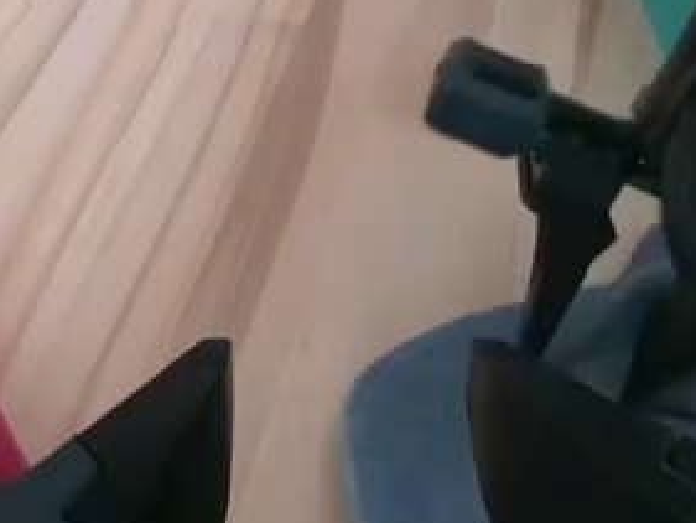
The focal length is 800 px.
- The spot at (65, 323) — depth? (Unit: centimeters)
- approx. 31.8 cm
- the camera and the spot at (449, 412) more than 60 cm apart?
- no
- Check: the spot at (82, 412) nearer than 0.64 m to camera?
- yes
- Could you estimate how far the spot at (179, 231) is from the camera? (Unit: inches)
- approx. 13.6 in
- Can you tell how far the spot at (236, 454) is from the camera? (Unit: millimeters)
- approx. 298 mm
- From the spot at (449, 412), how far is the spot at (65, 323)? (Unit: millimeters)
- approx. 156 mm
